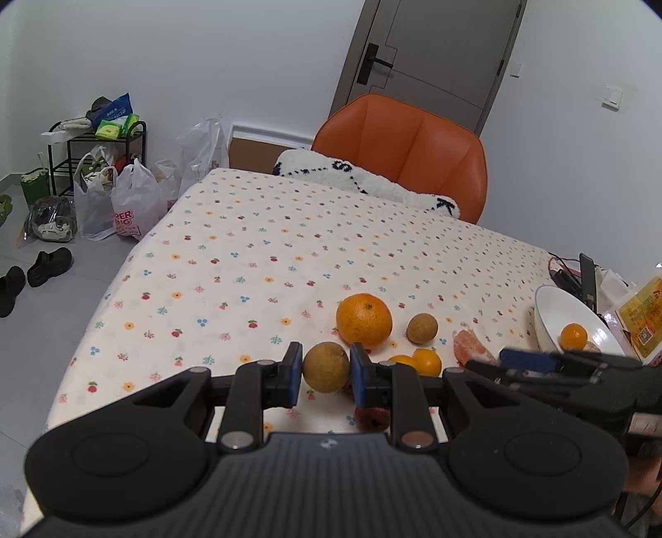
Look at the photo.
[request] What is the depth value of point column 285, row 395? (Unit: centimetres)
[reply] 10.3
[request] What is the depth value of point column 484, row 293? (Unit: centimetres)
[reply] 34.8
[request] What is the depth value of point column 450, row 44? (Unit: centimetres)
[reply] 121.0
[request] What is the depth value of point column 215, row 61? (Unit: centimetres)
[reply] 120.8
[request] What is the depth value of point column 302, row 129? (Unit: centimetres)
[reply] 151.4
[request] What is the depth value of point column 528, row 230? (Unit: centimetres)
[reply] 116.0
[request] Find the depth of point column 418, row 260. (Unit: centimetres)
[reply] 36.3
